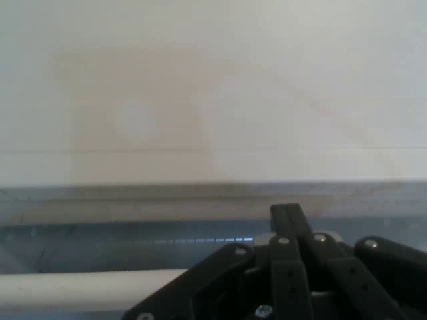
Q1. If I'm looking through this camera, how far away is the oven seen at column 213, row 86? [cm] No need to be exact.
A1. 23 cm

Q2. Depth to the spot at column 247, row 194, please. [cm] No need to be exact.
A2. 22 cm

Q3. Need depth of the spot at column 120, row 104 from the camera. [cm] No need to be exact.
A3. 23 cm

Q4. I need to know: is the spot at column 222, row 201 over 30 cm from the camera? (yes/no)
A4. No

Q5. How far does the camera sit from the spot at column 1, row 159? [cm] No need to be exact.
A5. 21 cm

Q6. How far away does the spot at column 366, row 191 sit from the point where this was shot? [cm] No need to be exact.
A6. 22 cm

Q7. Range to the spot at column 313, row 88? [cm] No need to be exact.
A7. 24 cm

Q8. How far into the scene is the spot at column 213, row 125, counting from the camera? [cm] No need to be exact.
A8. 22 cm

